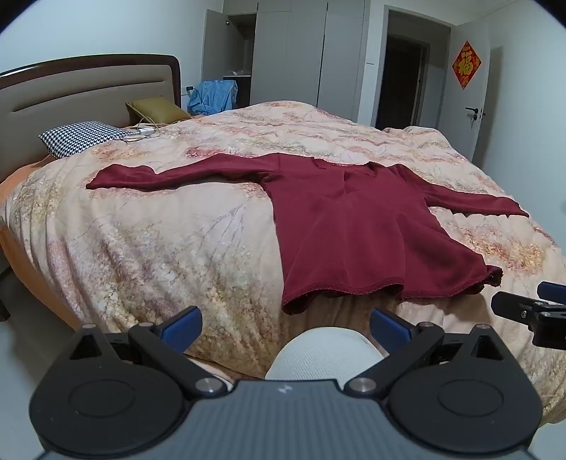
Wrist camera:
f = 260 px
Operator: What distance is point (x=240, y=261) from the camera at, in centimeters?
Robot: ~33.6 cm
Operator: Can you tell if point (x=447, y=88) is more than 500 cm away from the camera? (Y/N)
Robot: N
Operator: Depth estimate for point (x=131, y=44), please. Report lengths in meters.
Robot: ~1.368 m
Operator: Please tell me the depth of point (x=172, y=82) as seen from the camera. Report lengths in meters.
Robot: ~1.786 m
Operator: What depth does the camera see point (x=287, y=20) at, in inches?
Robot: ~86.8 in
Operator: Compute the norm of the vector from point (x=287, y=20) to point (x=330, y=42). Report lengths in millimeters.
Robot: ~581 mm
